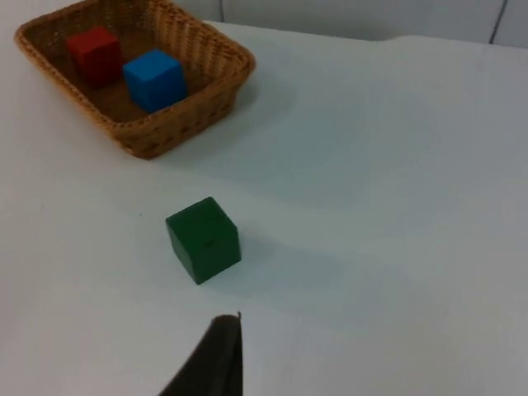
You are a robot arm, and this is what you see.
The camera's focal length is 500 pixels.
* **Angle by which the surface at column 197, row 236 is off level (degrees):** 2
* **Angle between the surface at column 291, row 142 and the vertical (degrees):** 90
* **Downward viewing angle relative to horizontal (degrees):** 48
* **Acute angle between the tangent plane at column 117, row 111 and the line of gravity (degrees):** 90
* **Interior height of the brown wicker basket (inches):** 2.2
